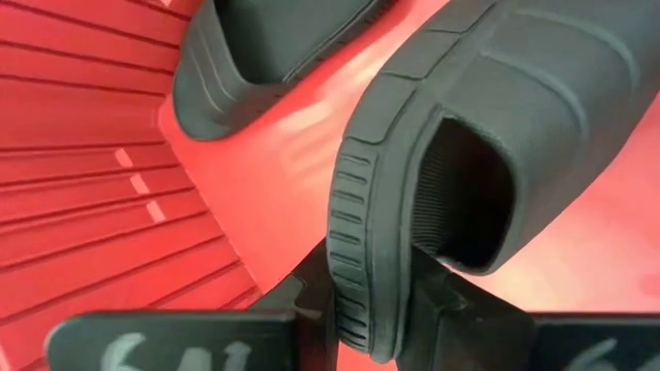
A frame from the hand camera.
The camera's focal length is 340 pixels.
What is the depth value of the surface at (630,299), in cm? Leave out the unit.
20
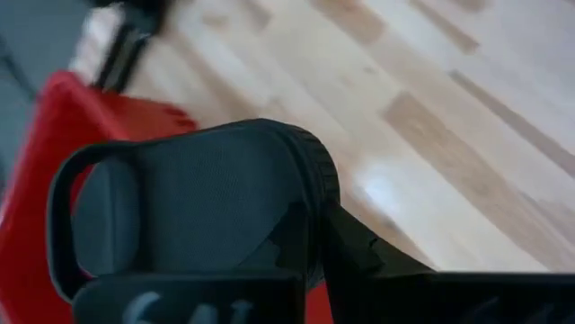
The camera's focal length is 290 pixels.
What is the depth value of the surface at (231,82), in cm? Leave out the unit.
49
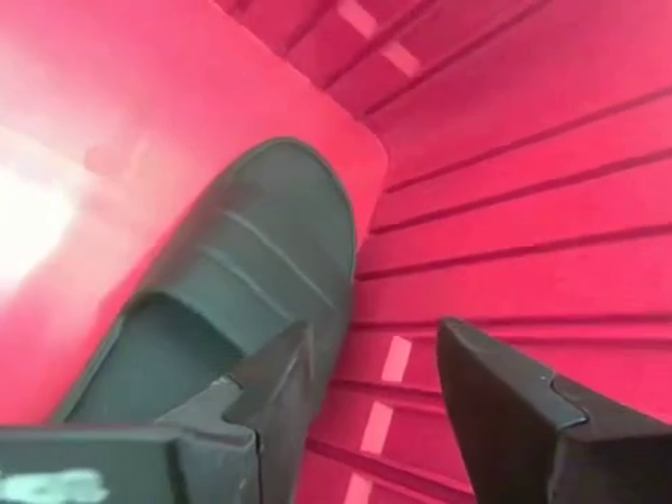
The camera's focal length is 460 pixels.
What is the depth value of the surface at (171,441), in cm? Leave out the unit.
3
